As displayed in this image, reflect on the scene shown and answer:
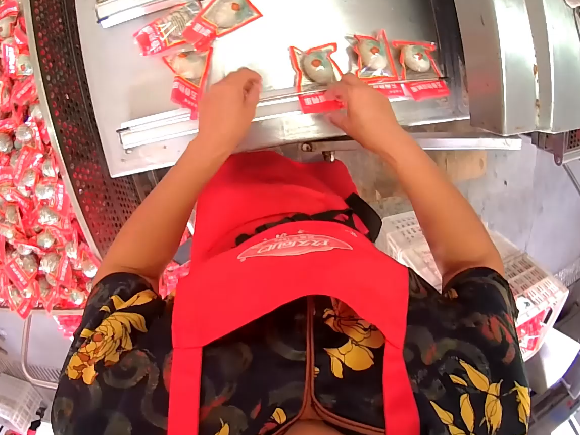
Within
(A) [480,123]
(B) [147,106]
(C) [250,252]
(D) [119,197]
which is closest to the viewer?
(C) [250,252]

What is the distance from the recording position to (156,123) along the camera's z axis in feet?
1.538

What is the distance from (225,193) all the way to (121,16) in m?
0.393

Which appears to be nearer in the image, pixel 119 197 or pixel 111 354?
pixel 111 354

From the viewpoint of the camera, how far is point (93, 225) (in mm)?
611

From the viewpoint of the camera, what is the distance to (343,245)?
12.10 inches

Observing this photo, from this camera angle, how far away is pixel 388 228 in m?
1.534

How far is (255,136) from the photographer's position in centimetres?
54.1

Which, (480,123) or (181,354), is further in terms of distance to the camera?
(480,123)

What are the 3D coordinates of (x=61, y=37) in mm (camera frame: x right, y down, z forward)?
(-526, -415, 488)

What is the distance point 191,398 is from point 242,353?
0.180ft

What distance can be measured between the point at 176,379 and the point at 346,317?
0.480ft

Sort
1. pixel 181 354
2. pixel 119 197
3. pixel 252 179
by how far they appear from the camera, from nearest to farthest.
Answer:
pixel 181 354 → pixel 252 179 → pixel 119 197

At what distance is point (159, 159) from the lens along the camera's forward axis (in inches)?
20.87

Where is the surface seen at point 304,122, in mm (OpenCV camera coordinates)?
(29, -169, 542)

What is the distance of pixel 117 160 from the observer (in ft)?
1.709

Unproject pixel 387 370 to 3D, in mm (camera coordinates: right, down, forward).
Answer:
(76, 115, 205)

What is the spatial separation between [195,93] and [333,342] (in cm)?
39.7

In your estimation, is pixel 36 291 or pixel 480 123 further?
pixel 36 291

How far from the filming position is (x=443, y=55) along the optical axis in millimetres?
516

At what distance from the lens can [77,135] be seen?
56.9 centimetres

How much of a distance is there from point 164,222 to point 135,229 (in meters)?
0.040

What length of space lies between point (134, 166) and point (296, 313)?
1.459ft
